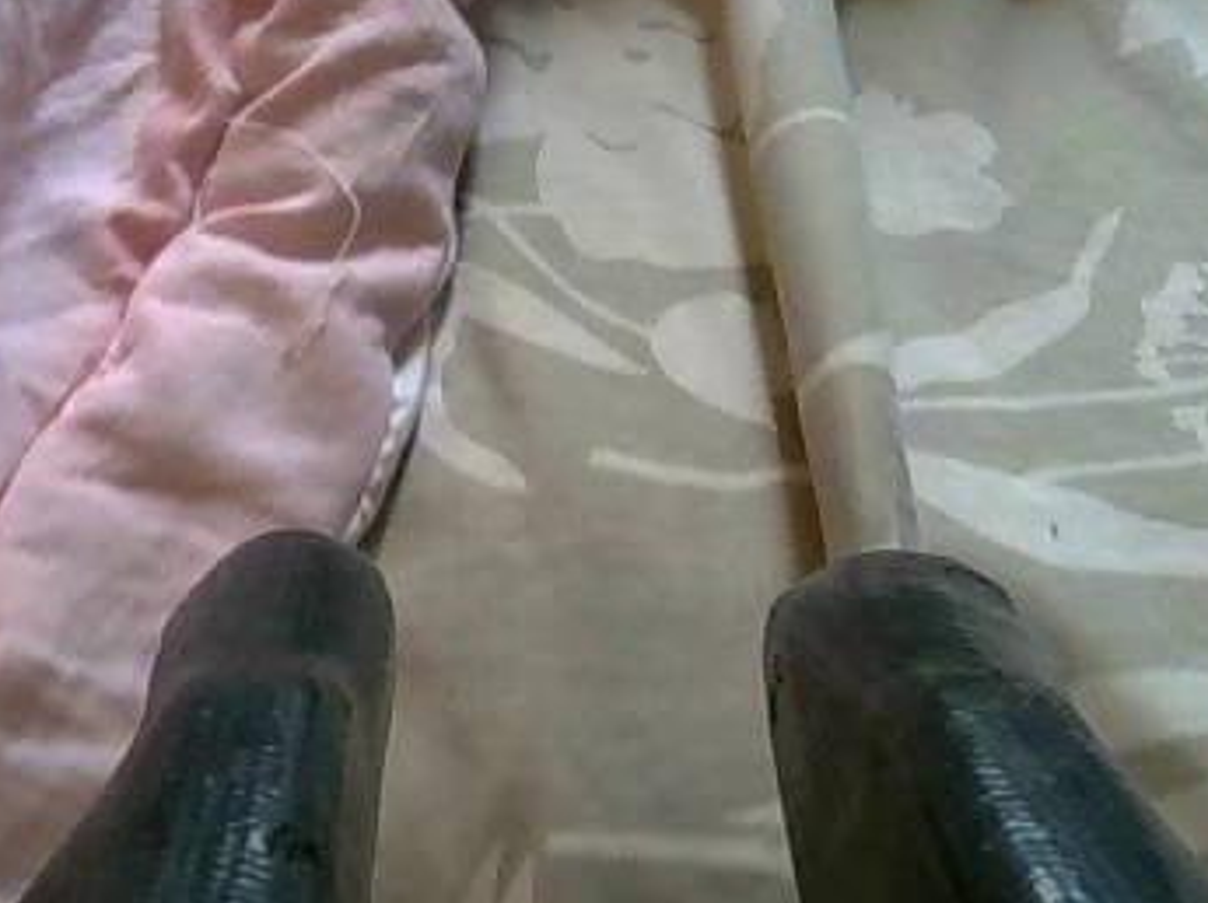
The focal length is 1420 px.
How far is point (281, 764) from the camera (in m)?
0.07
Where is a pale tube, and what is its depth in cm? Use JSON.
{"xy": [793, 124], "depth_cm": 26.8}
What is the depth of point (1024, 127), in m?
0.30
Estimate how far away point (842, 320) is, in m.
0.25
